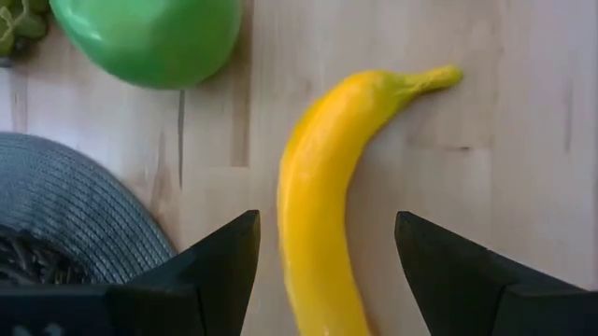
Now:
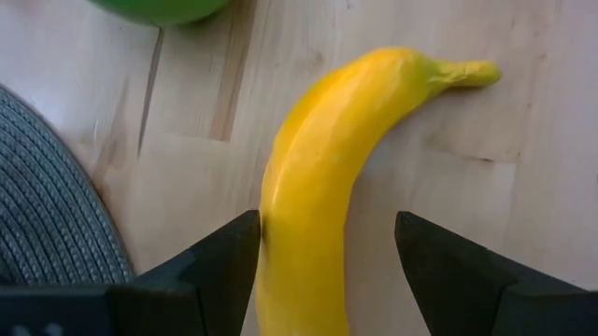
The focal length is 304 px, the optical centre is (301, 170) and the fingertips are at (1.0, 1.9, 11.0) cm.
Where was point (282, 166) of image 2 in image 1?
[287, 184]
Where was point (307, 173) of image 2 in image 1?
[306, 187]
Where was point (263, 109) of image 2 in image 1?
[270, 137]
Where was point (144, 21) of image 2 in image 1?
[165, 88]
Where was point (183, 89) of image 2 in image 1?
[205, 132]
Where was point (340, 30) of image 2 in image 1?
[323, 60]
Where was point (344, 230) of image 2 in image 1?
[344, 227]
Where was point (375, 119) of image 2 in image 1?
[354, 134]
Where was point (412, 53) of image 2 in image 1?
[379, 75]
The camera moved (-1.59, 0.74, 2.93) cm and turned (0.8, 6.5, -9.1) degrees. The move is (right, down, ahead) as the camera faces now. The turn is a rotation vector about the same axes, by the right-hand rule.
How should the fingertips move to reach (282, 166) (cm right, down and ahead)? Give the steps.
Match in image 1: (287, 184)
Lens distortion: small
Corrected for the turn = (287, 184) rotated by (-0.8, -6.5, 9.1) degrees = (250, 183)
Shift in x = 250 - 282 = -32 px
Pixels from centre = 250 - 301 = -51 px
Depth = (focal length * move right - pixels from centre * move ahead) / shift = (304 * (-1.59) - (-51) * 2.93) / (-32) = (-483.36 - (-149.43)) / (-32) = -333.93 / (-32) = 10.4 cm
Right of the camera = (x - centre x) * depth / focal length = (282 - 301) * 10.4 / 304 = -0.7 cm
Down from the camera = (y - centre y) * depth / focal length = (166 - 170) * 10.4 / 304 = -0.1 cm
Offset = (right, down, depth) - fingertips = (-0.7, -0.1, 10.4) - (1.0, 1.9, 11.0) = (-1.7, -2.0, -0.6) cm
Between the fingers? no
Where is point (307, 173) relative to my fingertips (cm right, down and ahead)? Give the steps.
Match in image 1: (306, 187)
Lens distortion: small
Corrected for the turn = (306, 187) rotated by (-0.8, -6.5, 9.1) degrees = (268, 189)
Shift in x = 268 - 307 = -39 px
Pixels from centre = 268 - 301 = -33 px
Depth = (focal length * move right - pixels from centre * move ahead) / shift = (304 * (-1.59) - (-33) * 2.93) / (-39) = (-483.36 - (-96.69)) / (-39) = -386.67 / (-39) = 9.9 cm
Right of the camera = (x - centre x) * depth / focal length = (307 - 301) * 9.9 / 304 = 0.2 cm
Down from the camera = (y - centre y) * depth / focal length = (173 - 170) * 9.9 / 304 = 0.1 cm
Offset = (right, down, depth) - fingertips = (0.2, 0.1, 9.9) - (1.0, 1.9, 11.0) = (-0.8, -1.8, -1.1) cm
Between the fingers? no
